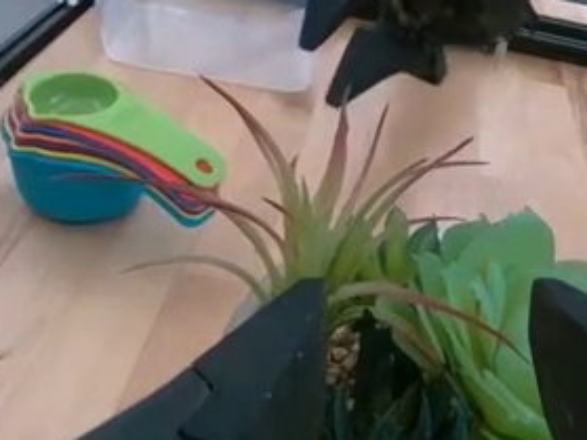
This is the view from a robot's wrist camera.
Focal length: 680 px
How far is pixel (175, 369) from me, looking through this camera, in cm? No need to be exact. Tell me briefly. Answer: About 36 centimetres from the camera.
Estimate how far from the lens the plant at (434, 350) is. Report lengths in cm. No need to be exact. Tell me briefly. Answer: Approximately 18 centimetres.
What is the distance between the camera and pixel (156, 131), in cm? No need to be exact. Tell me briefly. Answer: Roughly 39 centimetres.
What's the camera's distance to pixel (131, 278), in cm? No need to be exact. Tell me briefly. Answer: Roughly 40 centimetres.
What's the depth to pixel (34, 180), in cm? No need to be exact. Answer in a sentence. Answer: I'd estimate 41 centimetres.
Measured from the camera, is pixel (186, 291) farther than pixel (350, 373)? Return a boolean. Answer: True
